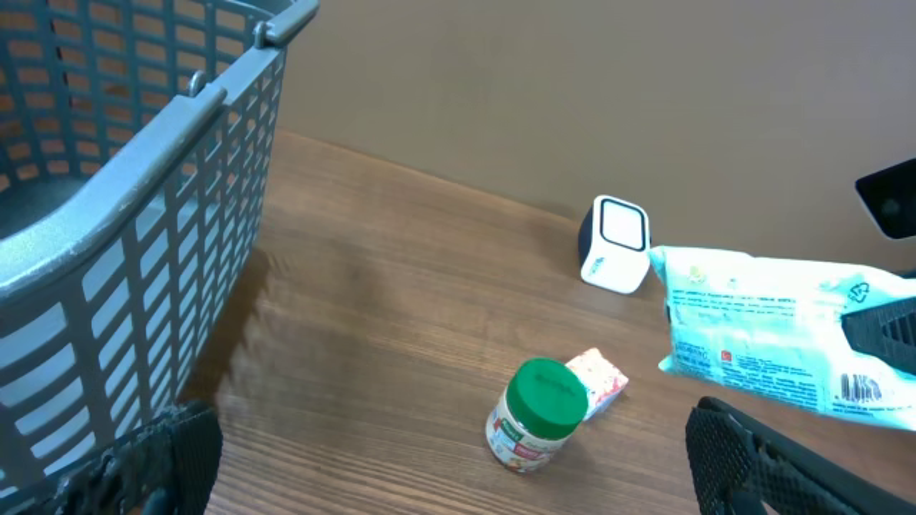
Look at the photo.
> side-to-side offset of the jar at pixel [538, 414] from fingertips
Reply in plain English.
6.4 cm right or so.
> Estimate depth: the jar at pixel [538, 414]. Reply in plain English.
It's roughly 36.8 cm from the lens.
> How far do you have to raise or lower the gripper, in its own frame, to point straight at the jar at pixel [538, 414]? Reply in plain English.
Go 20.1 cm down.
